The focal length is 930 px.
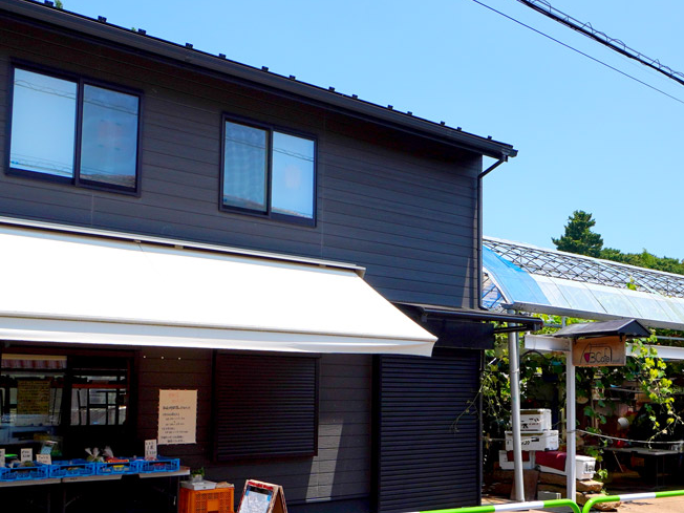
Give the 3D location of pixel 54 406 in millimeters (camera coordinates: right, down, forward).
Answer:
(-3090, 1612, 10292)

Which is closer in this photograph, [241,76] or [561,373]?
[241,76]

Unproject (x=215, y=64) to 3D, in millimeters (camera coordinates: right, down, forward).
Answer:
(-1494, -2281, 11160)

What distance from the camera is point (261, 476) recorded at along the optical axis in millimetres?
11552

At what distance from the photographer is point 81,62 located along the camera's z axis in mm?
10566

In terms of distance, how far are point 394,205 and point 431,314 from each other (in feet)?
5.71

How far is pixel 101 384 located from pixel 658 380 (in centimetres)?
1010

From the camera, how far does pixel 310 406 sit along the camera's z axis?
39.5 feet

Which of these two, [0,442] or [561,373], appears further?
[561,373]

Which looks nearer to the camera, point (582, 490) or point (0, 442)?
point (0, 442)

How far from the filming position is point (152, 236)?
35.3ft

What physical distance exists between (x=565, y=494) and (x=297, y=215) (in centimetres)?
637

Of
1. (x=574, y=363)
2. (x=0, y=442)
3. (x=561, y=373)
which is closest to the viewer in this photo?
(x=0, y=442)

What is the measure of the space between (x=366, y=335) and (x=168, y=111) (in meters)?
3.63

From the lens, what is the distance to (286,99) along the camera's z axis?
39.8 feet

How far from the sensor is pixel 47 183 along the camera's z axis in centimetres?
1024

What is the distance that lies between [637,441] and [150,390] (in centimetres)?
975

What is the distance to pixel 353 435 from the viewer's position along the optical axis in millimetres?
12566

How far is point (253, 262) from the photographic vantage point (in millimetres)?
11300

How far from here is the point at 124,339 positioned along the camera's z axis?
840 cm

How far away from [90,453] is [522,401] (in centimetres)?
924

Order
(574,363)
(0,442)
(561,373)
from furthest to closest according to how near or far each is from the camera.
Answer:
(561,373), (574,363), (0,442)

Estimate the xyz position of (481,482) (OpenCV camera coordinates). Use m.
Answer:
(2.07, 3.36, 13.86)
